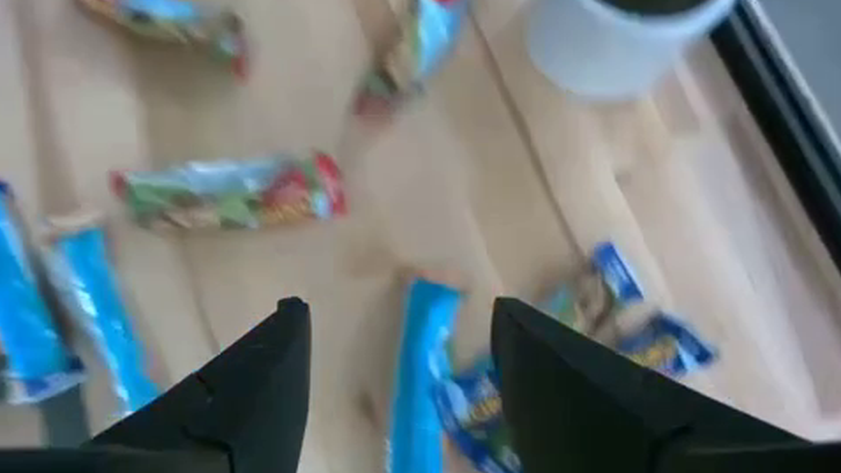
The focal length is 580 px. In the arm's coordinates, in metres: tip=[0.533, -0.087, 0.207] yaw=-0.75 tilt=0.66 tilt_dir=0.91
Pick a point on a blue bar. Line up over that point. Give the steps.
Blue bar: pixel (415, 403)
Spot straight below the gripper: (402, 379)
Offset right in the picture ≈ 0.007 m
Offset up in the picture ≈ -0.012 m
Picture right, in the arm's axes = (cos(yaw), sin(yaw)) = (cos(-0.75), sin(-0.75)) = (0.732, -0.682)
Picture up, in the arm's axes = (-sin(yaw), cos(yaw)) = (0.682, 0.732)
Move = offset right * picture right + offset up * picture up = 0.007 * (0.732, -0.682) + (-0.012) * (0.682, 0.732) = (-0.003, -0.014) m
New position = tip + move = (0.533, -0.087) + (-0.003, -0.014) = (0.530, -0.101) m
Length of the move = sqrt((-0.003)^2 + (-0.014)^2) = 0.014 m
Lined up before the move (within 0.02 m)? 0.014 < 0.02, so yes
